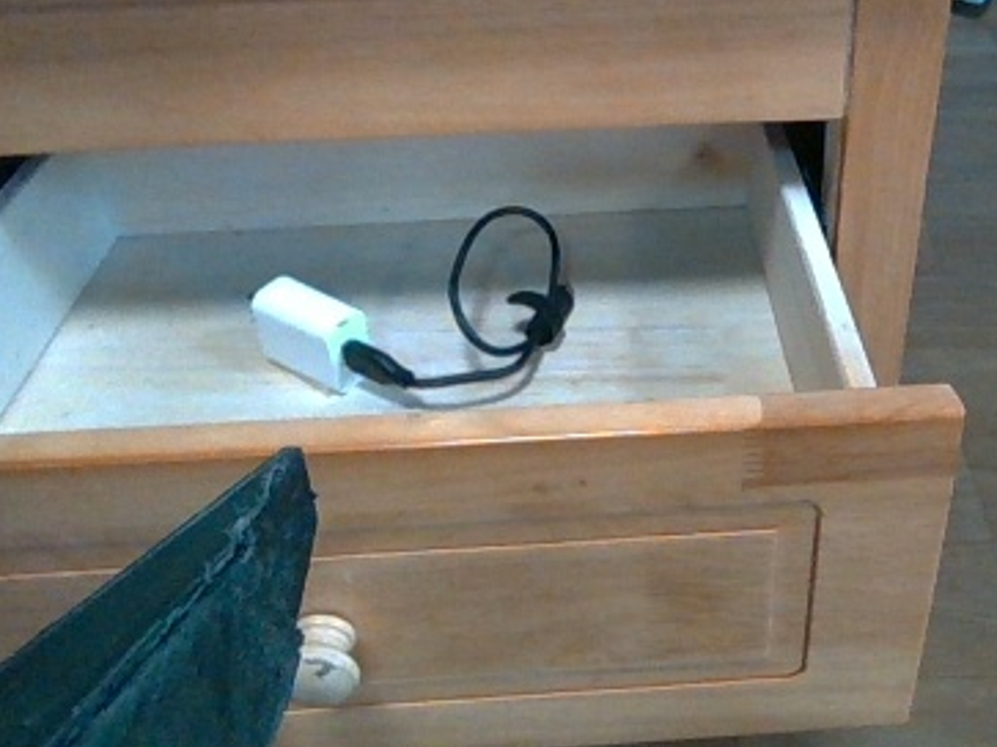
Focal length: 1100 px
alignment offset from the gripper axis to the drawer located at 674,534: left: 0 cm, down: 16 cm
the drawer located at 674,534 distance from viewpoint: 32 cm
